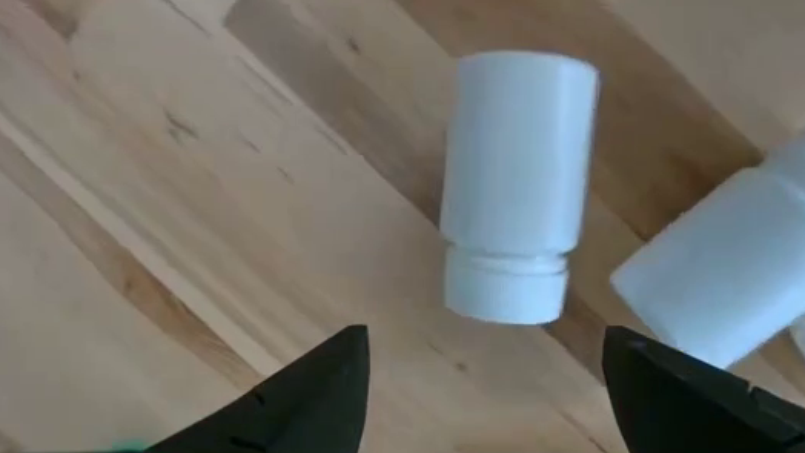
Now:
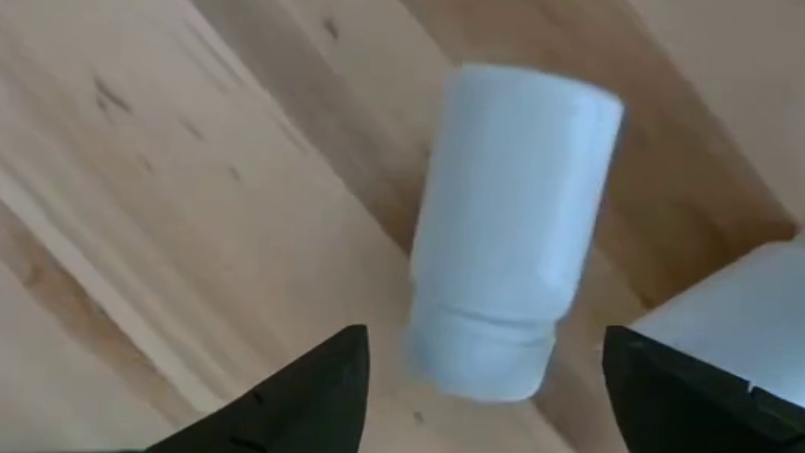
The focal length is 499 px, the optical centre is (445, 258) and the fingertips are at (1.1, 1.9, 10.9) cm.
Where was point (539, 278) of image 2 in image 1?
[548, 219]
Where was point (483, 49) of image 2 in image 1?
[479, 43]
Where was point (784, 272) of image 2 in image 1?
[753, 191]
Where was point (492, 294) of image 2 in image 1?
[511, 236]
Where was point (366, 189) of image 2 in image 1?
[396, 175]
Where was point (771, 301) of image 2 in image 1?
[744, 216]
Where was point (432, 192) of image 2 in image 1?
[451, 166]
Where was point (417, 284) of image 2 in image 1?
[449, 241]
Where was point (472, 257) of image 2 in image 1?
[492, 208]
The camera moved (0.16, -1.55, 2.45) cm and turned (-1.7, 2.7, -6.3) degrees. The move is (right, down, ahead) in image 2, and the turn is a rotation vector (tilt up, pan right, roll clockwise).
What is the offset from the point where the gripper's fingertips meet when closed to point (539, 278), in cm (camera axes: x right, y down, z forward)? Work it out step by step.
Same point in image 1: (548, 219)
Lens distortion: small
Corrected for the turn = (548, 219) rotated by (1.7, -2.7, 6.3) degrees = (528, 215)
Parallax in y = 215 - 278 = -63 px
Pixels from centre = 215 - 258 = -43 px
Depth = (focal length * move down - pixels from centre * move ahead) / parallax = (499 * (-1.55) - (-43) * 2.45) / (-63) = (-773.45 - (-105.35)) / (-63) = -668.1 / (-63) = 10.6 cm
Right of the camera = (x - centre x) * depth / focal length = (539 - 445) * 10.6 / 499 = 2.0 cm
Down from the camera = (y - centre y) * depth / focal length = (278 - 258) * 10.6 / 499 = 0.4 cm
From the fingertips = (right, down, depth) - fingertips = (2.0, 0.4, 10.6) - (1.1, 1.9, 10.9) = (0.9, -1.5, -0.3) cm
Between the fingers? maybe
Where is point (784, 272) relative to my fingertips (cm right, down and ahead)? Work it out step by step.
Same point in image 1: (753, 191)
Lens distortion: small
Corrected for the turn = (753, 191) rotated by (1.7, -2.7, 6.3) degrees = (729, 210)
Parallax in y = 210 - 272 = -62 px
Pixels from centre = 210 - 258 = -48 px
Depth = (focal length * move down - pixels from centre * move ahead) / parallax = (499 * (-1.55) - (-48) * 2.45) / (-62) = (-773.45 - (-117.6)) / (-62) = -655.85 / (-62) = 10.6 cm
Right of the camera = (x - centre x) * depth / focal length = (784 - 445) * 10.6 / 499 = 7.2 cm
Down from the camera = (y - centre y) * depth / focal length = (272 - 258) * 10.6 / 499 = 0.3 cm
From the fingertips = (right, down, depth) - fingertips = (7.2, 0.3, 10.6) - (1.1, 1.9, 10.9) = (6.1, -1.6, -0.3) cm
Between the fingers? no
